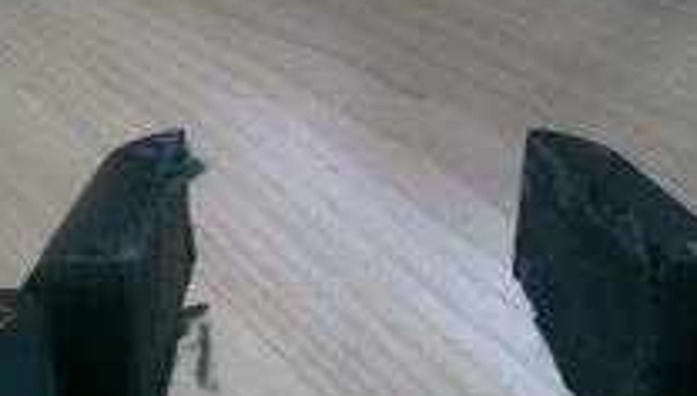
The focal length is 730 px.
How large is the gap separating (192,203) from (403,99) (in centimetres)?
7.1

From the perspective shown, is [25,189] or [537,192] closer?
[537,192]

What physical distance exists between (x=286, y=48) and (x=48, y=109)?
3.56 inches

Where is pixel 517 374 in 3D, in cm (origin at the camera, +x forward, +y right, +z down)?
(17.4, 3.9, 4.0)

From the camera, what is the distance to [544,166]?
0.097 meters

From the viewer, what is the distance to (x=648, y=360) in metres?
0.077

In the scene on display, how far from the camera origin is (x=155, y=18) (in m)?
0.261

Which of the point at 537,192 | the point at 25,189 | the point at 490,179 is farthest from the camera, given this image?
the point at 25,189

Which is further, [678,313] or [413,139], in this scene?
[413,139]

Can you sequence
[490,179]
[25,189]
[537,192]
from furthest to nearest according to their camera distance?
[25,189] > [490,179] > [537,192]

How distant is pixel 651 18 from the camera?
20.9cm

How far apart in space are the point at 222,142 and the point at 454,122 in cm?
7.2

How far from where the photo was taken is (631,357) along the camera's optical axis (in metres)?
0.079

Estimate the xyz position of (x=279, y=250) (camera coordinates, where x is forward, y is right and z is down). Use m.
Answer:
(0.204, -0.020, 0.014)

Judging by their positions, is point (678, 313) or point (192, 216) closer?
point (678, 313)

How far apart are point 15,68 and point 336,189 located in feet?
0.477

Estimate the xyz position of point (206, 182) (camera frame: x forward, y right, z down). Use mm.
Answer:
(221, -44, -5)

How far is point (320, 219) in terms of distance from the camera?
20.6 cm

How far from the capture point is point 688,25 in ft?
0.671

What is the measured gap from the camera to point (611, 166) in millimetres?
92

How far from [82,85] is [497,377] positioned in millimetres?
173

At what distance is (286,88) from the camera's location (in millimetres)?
230

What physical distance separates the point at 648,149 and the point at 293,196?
0.314ft
